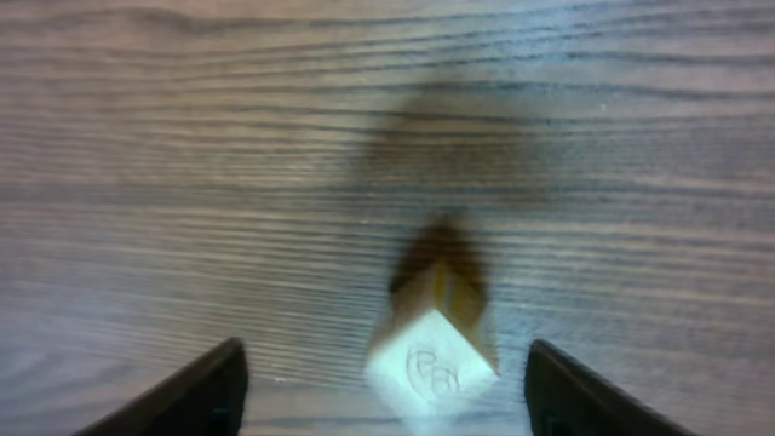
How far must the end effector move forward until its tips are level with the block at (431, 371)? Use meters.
0.014m
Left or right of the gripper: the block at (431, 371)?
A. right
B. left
A
